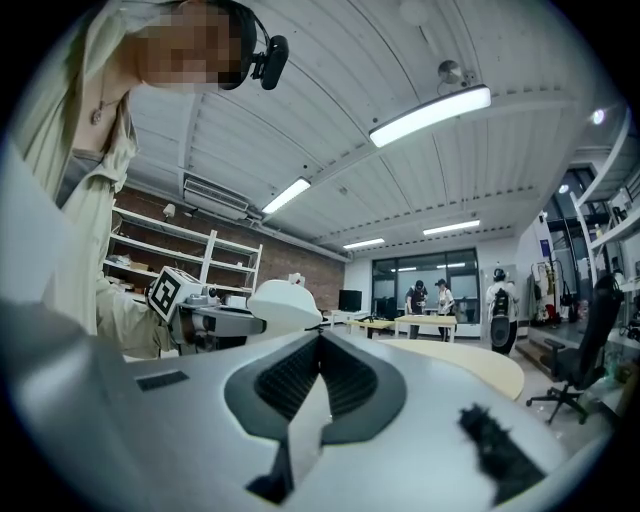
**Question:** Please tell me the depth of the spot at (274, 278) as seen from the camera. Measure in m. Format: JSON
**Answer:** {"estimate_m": 3.92}

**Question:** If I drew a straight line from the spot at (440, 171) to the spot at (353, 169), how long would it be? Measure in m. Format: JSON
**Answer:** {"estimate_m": 1.35}

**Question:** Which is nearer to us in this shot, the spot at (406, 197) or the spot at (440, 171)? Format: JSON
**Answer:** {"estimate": "spot at (440, 171)"}

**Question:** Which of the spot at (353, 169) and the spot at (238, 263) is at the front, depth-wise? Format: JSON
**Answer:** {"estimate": "spot at (353, 169)"}

